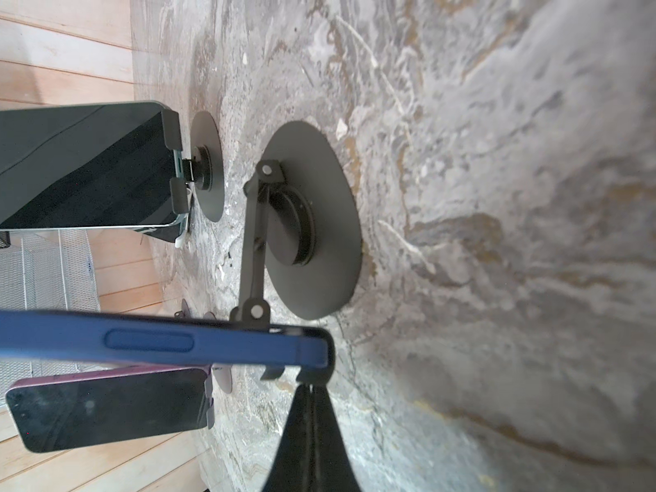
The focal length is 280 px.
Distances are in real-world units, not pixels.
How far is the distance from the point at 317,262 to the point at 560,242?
8.1 centimetres

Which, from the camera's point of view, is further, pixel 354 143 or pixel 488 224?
pixel 354 143

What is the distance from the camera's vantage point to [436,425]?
8.7 centimetres

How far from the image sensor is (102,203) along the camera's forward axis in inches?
6.61

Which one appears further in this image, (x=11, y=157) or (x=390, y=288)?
(x=11, y=157)

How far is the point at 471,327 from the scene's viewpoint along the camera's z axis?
7.3 cm

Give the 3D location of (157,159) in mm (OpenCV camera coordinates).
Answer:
(-106, -50, 163)

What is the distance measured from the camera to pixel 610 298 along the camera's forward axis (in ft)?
0.175

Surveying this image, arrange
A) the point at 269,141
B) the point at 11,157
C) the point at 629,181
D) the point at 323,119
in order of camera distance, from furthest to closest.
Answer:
the point at 11,157 → the point at 269,141 → the point at 323,119 → the point at 629,181

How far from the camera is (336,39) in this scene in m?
0.092

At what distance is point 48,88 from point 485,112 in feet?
2.252

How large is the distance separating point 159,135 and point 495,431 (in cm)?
20.1

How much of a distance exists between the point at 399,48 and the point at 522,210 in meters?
0.050

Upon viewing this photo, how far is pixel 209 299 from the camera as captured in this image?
0.935ft

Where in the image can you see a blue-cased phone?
[149,336]

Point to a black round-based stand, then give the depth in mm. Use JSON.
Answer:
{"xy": [309, 222], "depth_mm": 119}

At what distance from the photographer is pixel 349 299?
0.109 m

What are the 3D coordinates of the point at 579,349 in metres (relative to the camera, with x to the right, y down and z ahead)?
(0.049, 0.019, 0.058)

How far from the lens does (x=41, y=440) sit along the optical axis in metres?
0.210
